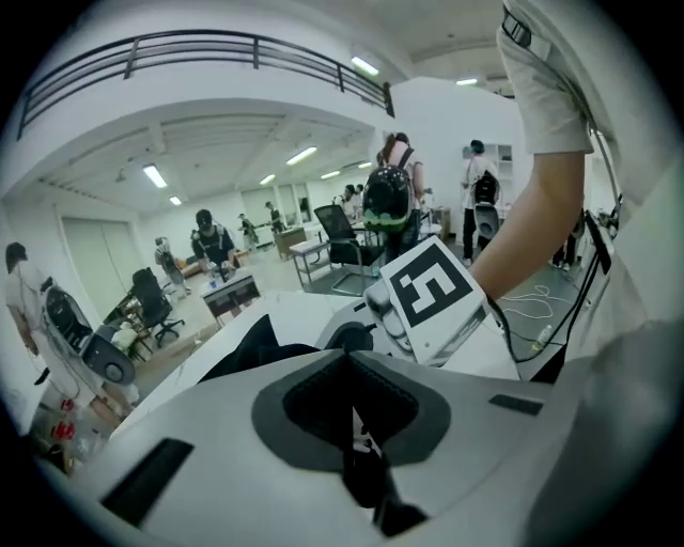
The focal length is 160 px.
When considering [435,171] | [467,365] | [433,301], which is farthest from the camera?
[435,171]

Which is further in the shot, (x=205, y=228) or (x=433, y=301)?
(x=205, y=228)

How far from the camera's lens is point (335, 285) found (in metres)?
2.098

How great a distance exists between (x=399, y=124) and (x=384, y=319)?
13.201ft

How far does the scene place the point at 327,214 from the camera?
169.8 cm

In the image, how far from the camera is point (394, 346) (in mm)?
135

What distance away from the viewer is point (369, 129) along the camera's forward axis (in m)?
2.612

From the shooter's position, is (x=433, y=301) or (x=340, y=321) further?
(x=340, y=321)

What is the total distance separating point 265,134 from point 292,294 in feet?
11.396

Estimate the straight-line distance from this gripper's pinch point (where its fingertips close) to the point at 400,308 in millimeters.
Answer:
47

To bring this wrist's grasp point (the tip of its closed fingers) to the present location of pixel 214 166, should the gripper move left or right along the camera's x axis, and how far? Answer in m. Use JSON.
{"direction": "left", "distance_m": 3.099}

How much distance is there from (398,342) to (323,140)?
4.522 meters

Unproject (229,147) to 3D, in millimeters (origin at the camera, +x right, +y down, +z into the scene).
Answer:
(-2285, -2433, 2331)

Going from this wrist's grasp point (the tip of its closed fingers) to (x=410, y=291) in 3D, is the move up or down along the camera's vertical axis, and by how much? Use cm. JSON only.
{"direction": "up", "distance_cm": 3.6}

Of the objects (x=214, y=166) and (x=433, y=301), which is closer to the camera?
(x=433, y=301)

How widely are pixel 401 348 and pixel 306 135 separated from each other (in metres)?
4.093

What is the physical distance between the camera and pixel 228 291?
1.483 meters

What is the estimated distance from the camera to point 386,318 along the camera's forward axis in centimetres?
14.3

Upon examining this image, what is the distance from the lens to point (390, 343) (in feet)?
0.456

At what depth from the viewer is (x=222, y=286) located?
142.2 cm

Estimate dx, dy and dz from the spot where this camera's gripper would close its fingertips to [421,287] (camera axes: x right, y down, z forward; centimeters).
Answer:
(5.2, -4.0, 0.9)

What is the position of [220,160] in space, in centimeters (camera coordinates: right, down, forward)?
(-280.9, -249.3, 270.5)

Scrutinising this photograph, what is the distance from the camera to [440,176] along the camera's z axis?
8.987 ft

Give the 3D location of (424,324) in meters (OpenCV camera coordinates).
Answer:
(0.058, 0.039, 0.107)

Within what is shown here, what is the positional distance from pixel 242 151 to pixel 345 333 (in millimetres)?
4286

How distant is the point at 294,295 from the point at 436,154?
3734mm

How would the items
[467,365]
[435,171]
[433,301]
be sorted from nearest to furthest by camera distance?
[433,301] < [467,365] < [435,171]
